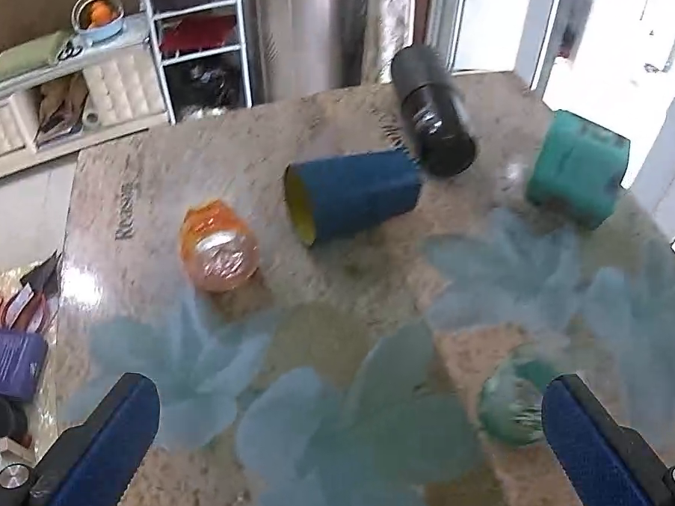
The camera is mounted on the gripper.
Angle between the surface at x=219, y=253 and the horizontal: 75 degrees
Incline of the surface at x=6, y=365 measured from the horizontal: 2 degrees
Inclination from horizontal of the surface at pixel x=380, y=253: 0 degrees
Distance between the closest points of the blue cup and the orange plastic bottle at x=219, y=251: 2 inches
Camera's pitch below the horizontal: 52 degrees
